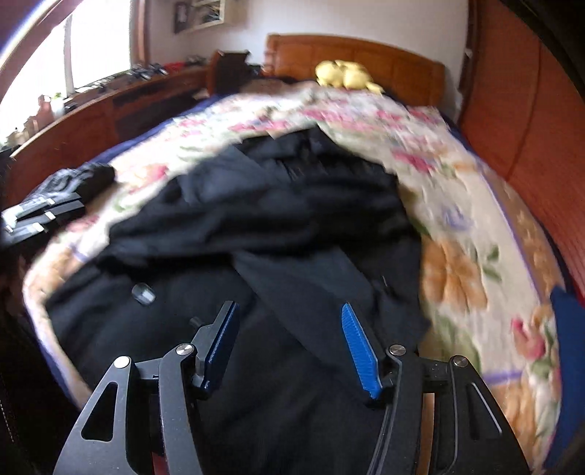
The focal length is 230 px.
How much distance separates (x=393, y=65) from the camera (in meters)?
1.12

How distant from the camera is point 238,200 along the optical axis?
1.046 ft

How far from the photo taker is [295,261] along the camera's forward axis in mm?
260

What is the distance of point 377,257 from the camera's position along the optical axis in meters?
0.28

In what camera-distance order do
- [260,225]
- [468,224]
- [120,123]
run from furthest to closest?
[120,123] → [468,224] → [260,225]

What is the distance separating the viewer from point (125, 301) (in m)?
0.20

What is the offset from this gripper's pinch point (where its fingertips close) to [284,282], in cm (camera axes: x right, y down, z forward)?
(-0.8, -0.1, 10.9)

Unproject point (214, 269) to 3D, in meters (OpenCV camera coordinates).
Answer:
(-0.087, 0.023, 0.248)

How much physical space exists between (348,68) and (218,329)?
1.63 metres

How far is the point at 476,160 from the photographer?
498 mm

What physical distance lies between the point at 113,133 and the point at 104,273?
1199mm

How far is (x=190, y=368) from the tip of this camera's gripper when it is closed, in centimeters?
7.3

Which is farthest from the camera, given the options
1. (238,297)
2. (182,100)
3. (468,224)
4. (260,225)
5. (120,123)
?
(182,100)

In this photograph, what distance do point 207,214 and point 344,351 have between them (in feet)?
0.77

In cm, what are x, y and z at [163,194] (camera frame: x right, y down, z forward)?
(-21.9, -9.4, 34.1)

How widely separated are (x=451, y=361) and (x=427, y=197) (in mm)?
435

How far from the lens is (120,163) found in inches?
19.33

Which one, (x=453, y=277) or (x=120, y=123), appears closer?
(x=453, y=277)

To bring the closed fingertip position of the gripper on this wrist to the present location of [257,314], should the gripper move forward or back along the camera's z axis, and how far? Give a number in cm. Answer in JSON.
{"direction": "forward", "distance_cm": 8.6}

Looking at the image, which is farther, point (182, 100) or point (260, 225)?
point (182, 100)

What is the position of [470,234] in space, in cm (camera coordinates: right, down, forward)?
(33.6, -2.8, 33.0)

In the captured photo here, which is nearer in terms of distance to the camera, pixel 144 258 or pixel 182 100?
pixel 144 258

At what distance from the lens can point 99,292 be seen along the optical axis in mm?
201

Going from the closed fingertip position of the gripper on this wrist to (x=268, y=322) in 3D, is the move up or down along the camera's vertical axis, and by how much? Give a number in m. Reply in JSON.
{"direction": "down", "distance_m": 0.033}

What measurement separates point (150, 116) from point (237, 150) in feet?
3.95

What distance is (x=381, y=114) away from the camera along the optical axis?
0.92 metres

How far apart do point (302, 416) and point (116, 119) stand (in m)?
1.50
